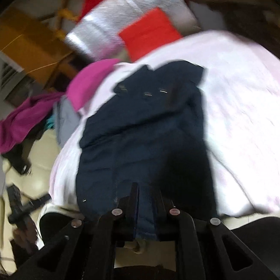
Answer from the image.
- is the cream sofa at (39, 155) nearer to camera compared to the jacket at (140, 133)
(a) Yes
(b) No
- (b)
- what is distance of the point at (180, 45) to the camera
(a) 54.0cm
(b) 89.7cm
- (a)
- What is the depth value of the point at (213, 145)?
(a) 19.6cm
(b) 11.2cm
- (a)
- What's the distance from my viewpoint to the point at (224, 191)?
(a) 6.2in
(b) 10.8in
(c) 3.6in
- (a)
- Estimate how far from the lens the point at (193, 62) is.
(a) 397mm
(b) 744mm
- (a)
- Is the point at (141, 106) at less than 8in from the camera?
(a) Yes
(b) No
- (b)
